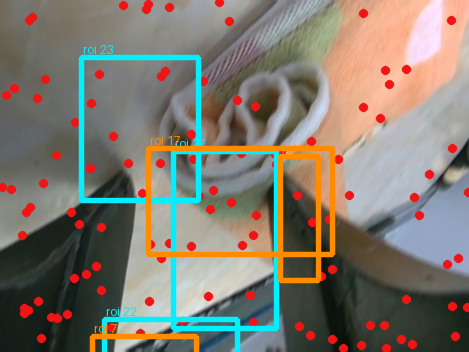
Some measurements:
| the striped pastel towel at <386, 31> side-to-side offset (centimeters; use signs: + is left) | -6.7 |
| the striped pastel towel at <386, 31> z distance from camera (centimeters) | 16.0 |
